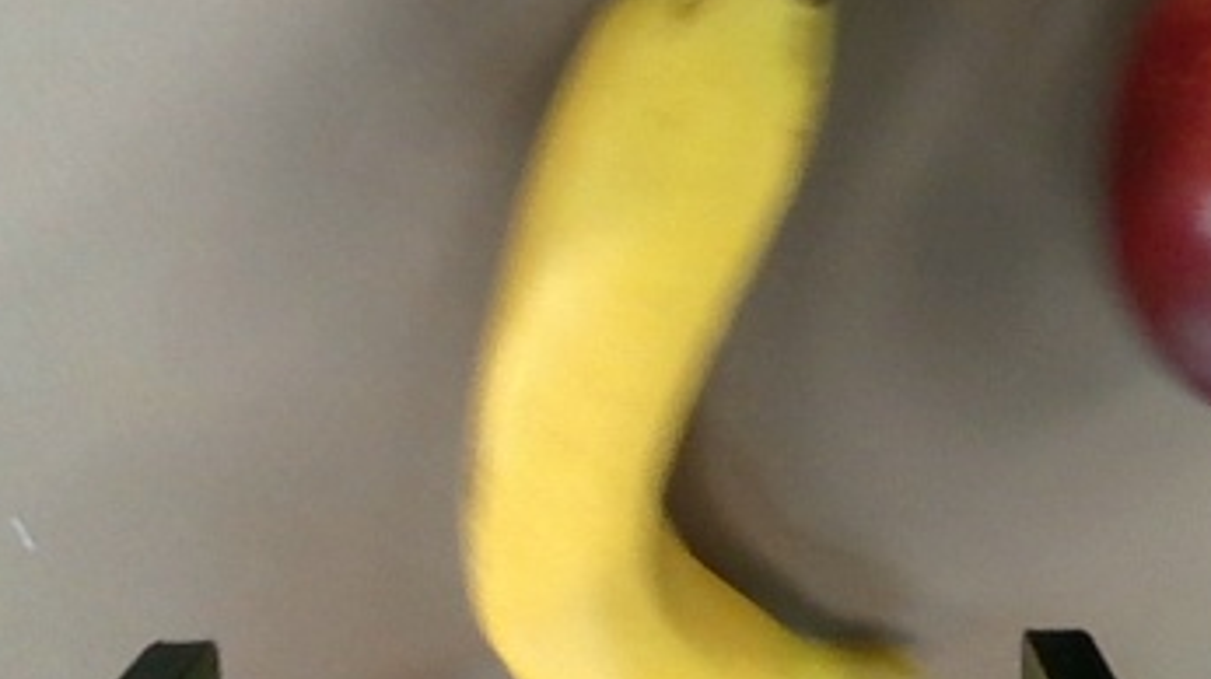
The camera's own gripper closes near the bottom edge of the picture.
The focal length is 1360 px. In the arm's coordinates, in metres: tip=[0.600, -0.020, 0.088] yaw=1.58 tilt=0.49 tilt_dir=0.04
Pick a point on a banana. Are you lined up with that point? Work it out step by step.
Banana: at (631, 372)
Spot straight below the gripper: (638, 330)
Gap right in the picture: about -0.001 m
Gap up in the picture: about -0.010 m
Picture right, in the arm's axes = (cos(yaw), sin(yaw)) = (cos(1.58), sin(1.58)) = (-0.009, 1.000)
Picture up, in the arm's axes = (-sin(yaw), cos(yaw)) = (-1.000, -0.009)
Move = gap right * picture right + gap up * picture up = -0.001 * (-0.009, 1.000) + (-0.010) * (-1.000, -0.009) = (0.010, -0.001) m
Goal = tip + move = (0.600, -0.020) + (0.010, -0.001) = (0.610, -0.021) m
Length of the move = sqrt(0.010^2 + (-0.001)^2) = 0.010 m
Lined up (within 0.02 m)? 0.010 < 0.02, so yes
